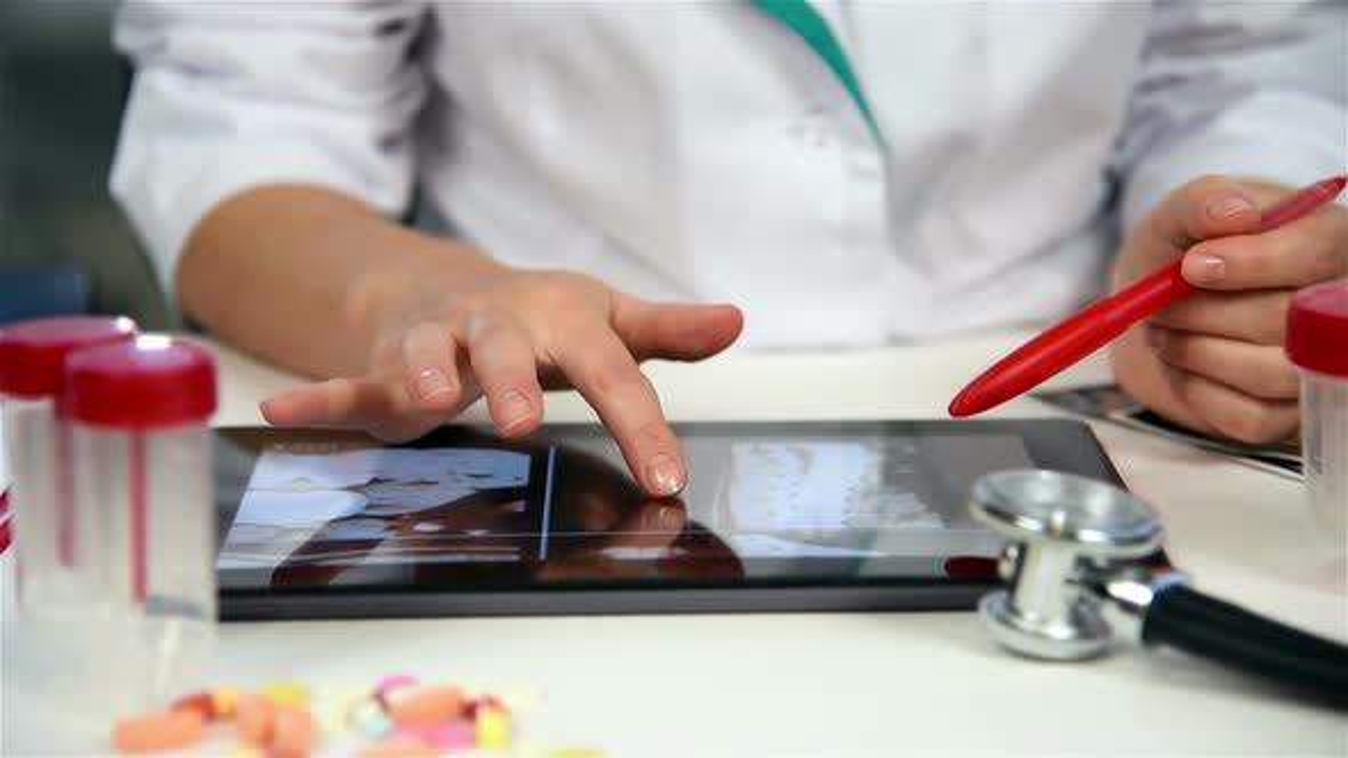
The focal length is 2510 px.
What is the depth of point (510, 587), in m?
0.62
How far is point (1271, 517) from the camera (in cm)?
70.1
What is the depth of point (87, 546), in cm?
55.7
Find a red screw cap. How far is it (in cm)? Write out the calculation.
Position in the image: (140, 384)
Edge pixels: (65, 389), (213, 380)
Size in the image = √((213 - 65)² + (389 - 380)²) = 148 px
Physical size ≈ 3.2 cm
Distance from the camera = focal length · physical size / size in the image = 2510 · 3.2 / 148 = 54.3 cm
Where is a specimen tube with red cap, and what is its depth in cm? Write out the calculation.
Position in the image: (151, 505)
Edge pixels: (138, 341), (161, 702)
Size in the image = √((161 - 138)² + (702 - 341)²) = 362 px
Physical size ≈ 7.9 cm
Distance from the camera = focal length · physical size / size in the image = 2510 · 7.9 / 362 = 54.8 cm
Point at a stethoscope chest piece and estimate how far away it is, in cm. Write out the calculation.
Position in the image: (1056, 555)
Edge pixels: (1040, 656), (1070, 476)
Size in the image = √((1070 - 1040)² + (656 - 476)²) = 182 px
Physical size ≈ 4.3 cm
Distance from the camera = focal length · physical size / size in the image = 2510 · 4.3 / 182 = 59.3 cm
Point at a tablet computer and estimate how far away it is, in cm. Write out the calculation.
Position in the image: (608, 530)
Edge pixels: (225, 530), (1116, 482)
Size in the image = √((1116 - 225)² + (530 - 482)²) = 892 px
Physical size ≈ 23.5 cm
Distance from the camera = focal length · physical size / size in the image = 2510 · 23.5 / 892 = 66.1 cm
